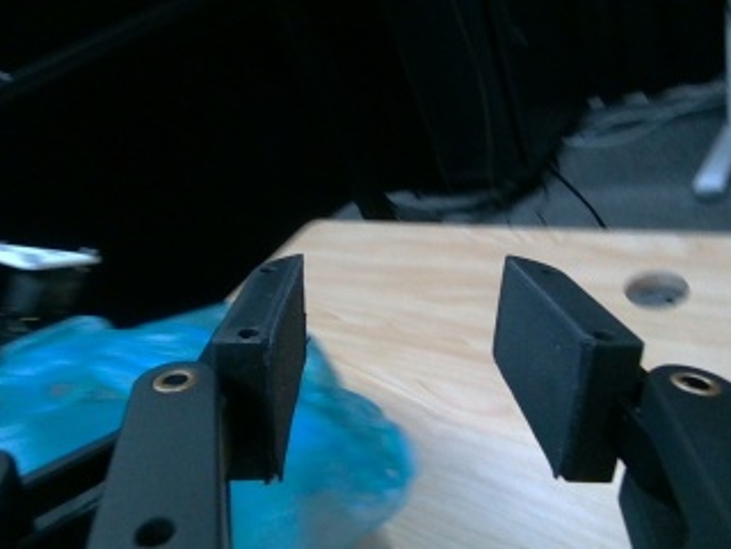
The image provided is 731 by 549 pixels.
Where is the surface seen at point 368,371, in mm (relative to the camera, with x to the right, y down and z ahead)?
(3, 100, 513)

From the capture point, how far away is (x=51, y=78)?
111.2 centimetres

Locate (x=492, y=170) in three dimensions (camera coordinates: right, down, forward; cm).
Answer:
(42.6, -35.0, 168.3)

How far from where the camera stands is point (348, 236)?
30.62 inches

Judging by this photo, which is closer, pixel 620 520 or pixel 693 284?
pixel 620 520

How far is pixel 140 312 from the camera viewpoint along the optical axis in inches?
52.30

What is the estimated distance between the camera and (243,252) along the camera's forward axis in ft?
5.028

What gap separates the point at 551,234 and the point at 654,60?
1.796m

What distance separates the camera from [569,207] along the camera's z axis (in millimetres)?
1654

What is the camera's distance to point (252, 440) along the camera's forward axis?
0.251 ft

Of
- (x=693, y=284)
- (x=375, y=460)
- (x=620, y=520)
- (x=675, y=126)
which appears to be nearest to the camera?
(x=375, y=460)

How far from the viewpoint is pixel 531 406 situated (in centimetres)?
9.2

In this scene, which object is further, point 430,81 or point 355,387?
point 430,81

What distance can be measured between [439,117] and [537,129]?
381mm

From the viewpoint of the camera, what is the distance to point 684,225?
54.74 inches

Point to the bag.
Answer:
(78, 390)

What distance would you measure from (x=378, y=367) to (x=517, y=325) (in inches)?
16.79

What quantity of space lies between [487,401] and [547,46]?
166.9cm
